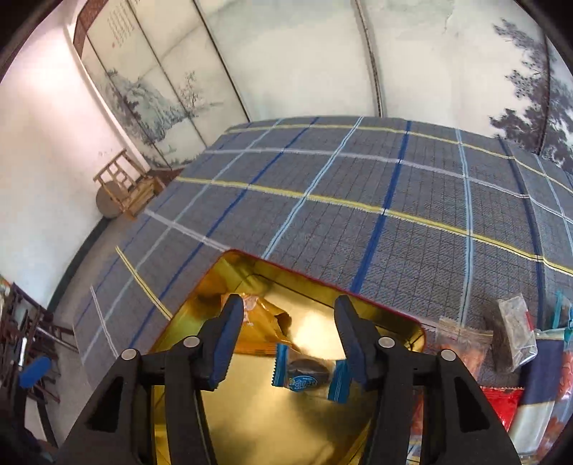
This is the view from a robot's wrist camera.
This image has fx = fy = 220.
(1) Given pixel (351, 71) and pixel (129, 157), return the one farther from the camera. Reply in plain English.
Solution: Of pixel (351, 71) and pixel (129, 157), the one farther from the camera is pixel (129, 157).
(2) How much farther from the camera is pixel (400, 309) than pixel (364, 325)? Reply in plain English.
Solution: Relative to pixel (364, 325), pixel (400, 309) is further back by 75 mm.
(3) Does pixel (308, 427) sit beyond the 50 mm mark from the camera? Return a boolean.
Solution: True
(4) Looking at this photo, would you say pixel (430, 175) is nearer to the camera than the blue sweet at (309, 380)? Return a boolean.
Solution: False
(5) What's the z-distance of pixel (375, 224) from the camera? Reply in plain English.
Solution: Pixel (375, 224) is at a depth of 222 mm.
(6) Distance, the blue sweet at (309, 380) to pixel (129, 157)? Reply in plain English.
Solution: Straight-line distance, the blue sweet at (309, 380) to pixel (129, 157): 2169 mm.
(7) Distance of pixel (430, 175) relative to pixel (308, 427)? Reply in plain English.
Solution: From pixel (308, 427) to pixel (430, 175) it is 315 mm.
